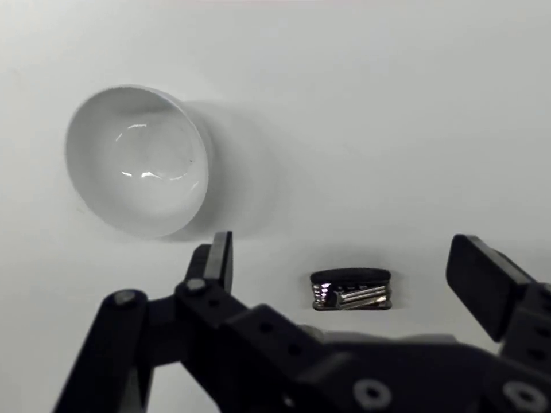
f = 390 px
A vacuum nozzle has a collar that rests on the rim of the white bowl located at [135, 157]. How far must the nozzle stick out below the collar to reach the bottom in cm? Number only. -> 6.7
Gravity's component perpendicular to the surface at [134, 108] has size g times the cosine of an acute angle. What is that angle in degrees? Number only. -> 62
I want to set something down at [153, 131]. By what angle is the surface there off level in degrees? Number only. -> 14
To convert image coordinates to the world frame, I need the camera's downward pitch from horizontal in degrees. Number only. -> 69
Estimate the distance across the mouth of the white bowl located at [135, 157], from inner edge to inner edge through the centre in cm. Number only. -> 13.5
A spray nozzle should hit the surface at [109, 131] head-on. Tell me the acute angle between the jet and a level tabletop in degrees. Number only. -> 27
